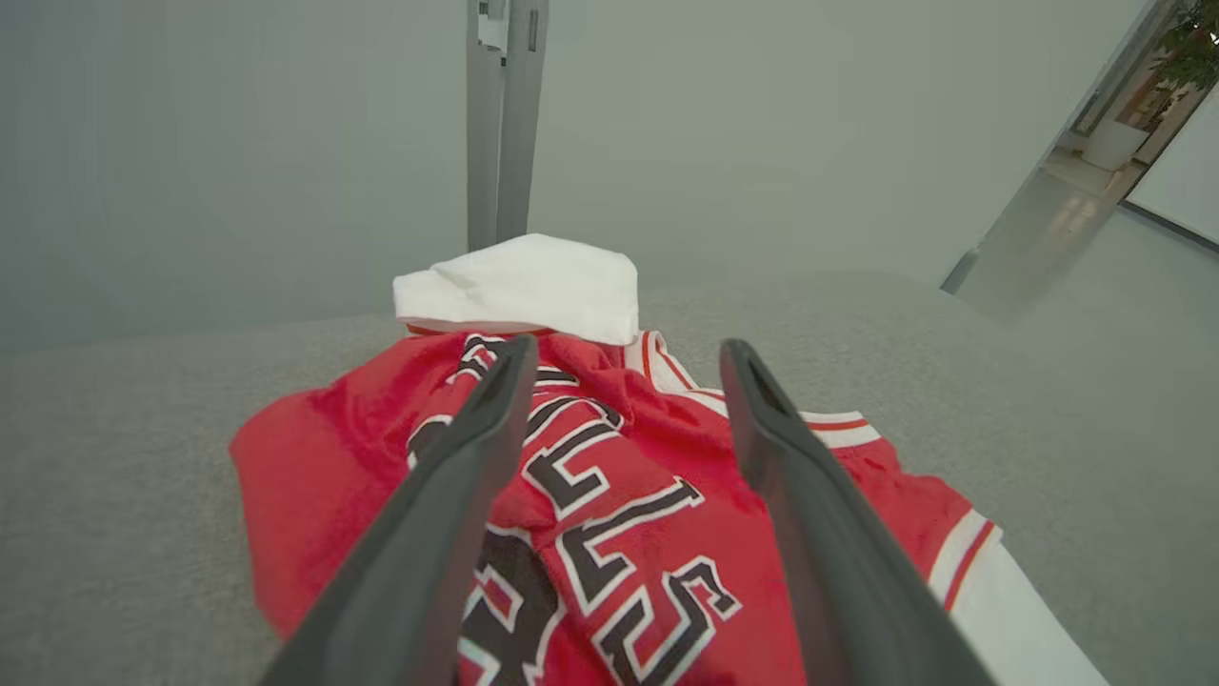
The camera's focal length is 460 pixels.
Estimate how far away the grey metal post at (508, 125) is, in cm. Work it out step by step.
True size ~ 7.6 cm
Edge pixels: (466, 125), (536, 125)
Apparent size = 536 - 466 = 70 px
Distance = focal length * true size / apparent size = 460 * 7.6 / 70 = 49.9 cm
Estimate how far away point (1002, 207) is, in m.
0.922
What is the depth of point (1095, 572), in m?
0.222
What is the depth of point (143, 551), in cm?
14.9
